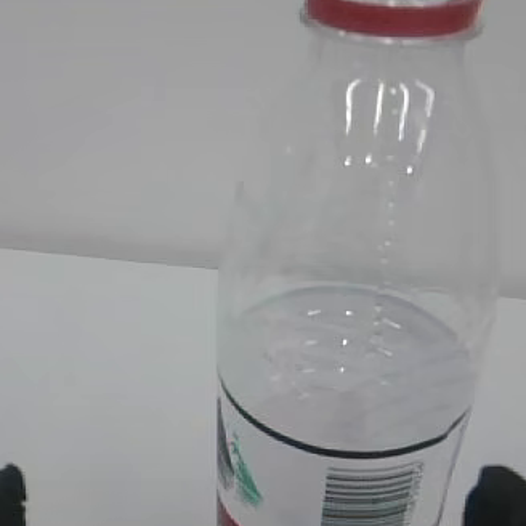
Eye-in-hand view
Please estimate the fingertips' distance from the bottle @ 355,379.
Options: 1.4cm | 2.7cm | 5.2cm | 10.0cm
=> 5.2cm
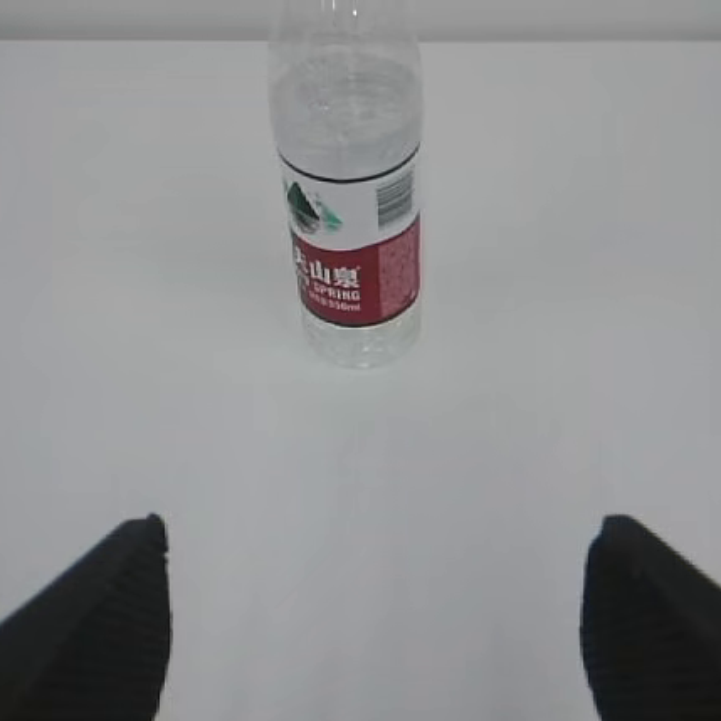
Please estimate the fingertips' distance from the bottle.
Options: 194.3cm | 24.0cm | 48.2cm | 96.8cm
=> 24.0cm
